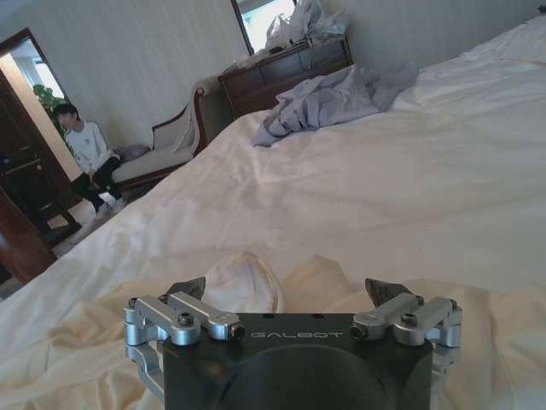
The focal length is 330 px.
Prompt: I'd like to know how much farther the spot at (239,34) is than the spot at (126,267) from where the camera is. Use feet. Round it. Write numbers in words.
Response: Nine feet

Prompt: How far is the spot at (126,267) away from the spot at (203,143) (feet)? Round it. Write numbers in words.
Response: Nine feet

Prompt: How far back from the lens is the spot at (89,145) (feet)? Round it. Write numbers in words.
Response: Twelve feet

